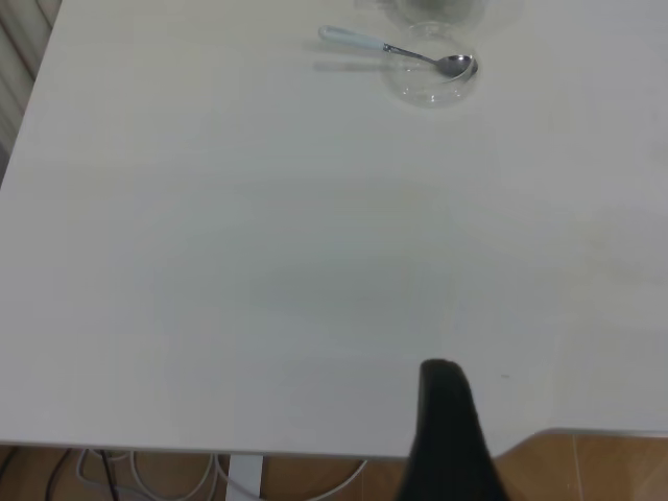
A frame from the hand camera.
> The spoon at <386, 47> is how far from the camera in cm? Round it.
The depth is 61 cm.
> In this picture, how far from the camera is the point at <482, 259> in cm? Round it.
Maybe 51 cm.
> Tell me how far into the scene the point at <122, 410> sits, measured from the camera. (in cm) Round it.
Roughly 46 cm.
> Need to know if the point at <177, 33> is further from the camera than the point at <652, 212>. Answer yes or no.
Yes
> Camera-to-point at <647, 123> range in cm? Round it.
Looks like 57 cm.
